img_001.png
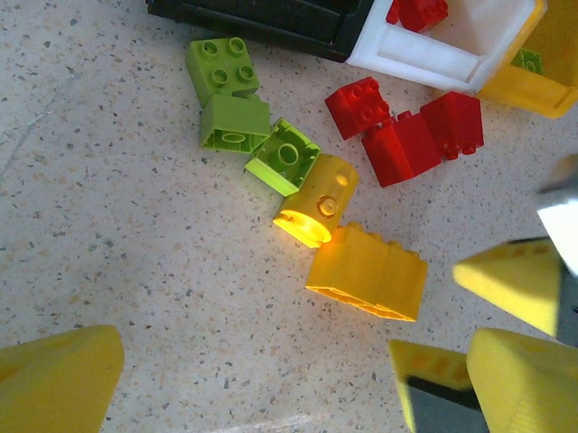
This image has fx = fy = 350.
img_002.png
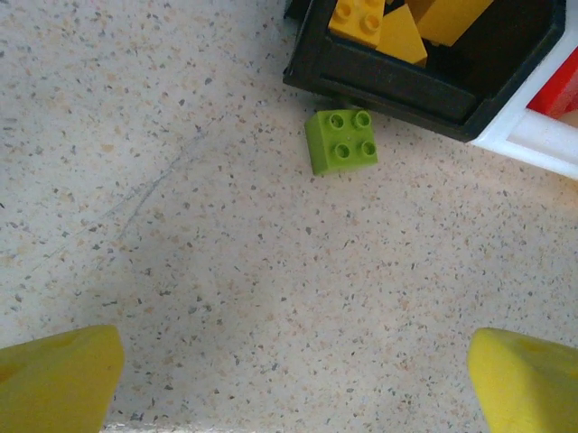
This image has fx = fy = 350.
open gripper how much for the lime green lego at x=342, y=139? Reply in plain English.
Approximately 36mm.

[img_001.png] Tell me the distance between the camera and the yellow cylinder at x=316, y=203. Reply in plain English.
Close to 198mm.

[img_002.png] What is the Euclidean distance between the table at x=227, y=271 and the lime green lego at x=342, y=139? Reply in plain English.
Around 92mm.

